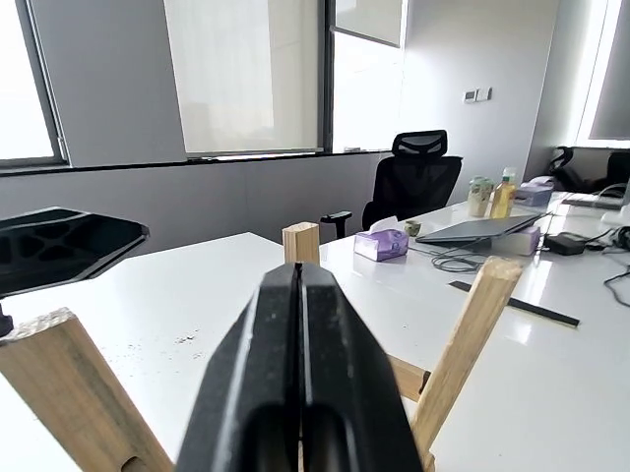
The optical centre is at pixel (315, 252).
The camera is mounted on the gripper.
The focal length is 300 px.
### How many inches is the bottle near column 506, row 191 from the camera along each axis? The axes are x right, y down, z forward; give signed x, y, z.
(27.9, -8.7, 41.9)

